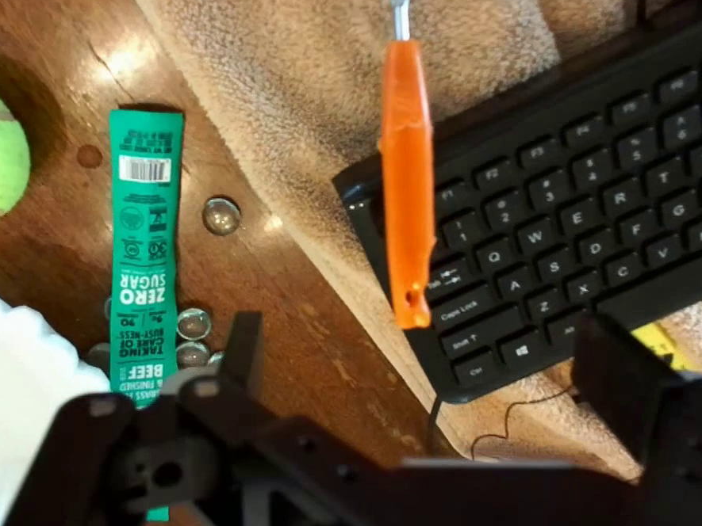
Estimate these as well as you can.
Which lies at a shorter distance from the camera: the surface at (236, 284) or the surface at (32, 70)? Closer: the surface at (32, 70)
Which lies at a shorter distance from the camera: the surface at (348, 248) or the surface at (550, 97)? Closer: the surface at (550, 97)
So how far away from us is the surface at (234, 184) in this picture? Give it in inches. About 10.9 inches.
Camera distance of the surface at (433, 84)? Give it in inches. Maybe 9.6 inches.
